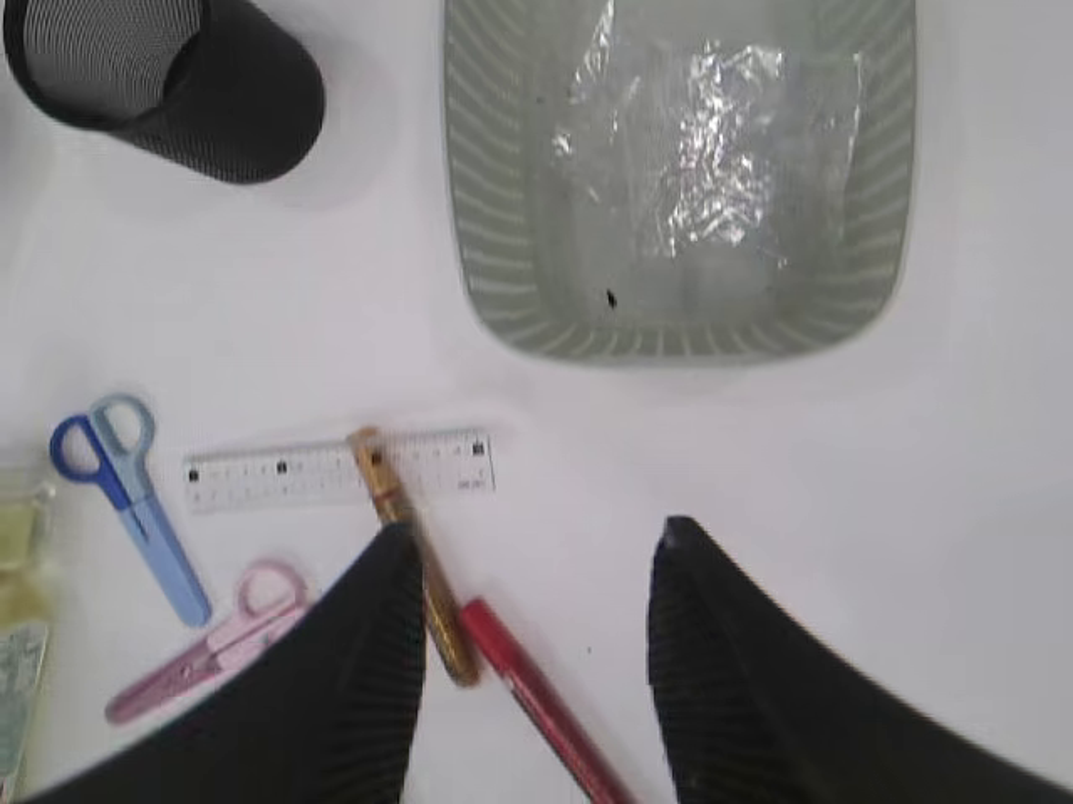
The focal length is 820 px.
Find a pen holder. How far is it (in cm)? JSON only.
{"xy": [195, 82], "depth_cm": 29.5}
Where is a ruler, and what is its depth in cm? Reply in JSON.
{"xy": [433, 461], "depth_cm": 36.5}
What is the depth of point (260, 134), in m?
0.35
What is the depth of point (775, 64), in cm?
34.6
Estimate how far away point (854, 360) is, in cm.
35.1
